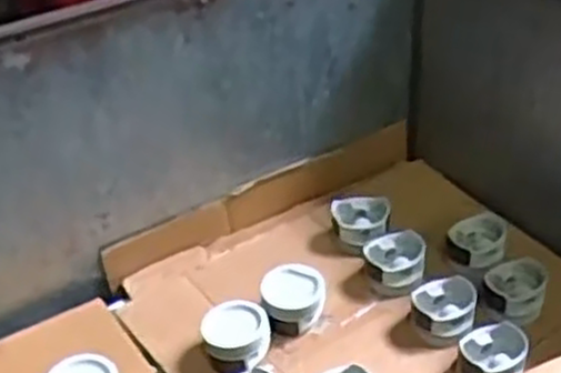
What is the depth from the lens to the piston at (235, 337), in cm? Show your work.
Edges: (234, 299), (234, 372)
True size across the view: about 8.6 cm
Size in the image = 372 - 299 = 73 px
Focal length: about 840 px
Depth = focal length * true size / size in the image = 840 * 8.6 / 73 = 99.0 cm
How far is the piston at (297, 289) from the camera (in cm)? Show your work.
Edges: (259, 291), (326, 291)
True size across the view: about 8.2 cm
Size in the image = 326 - 259 = 67 px
Depth = focal length * true size / size in the image = 840 * 8.2 / 67 = 102.8 cm
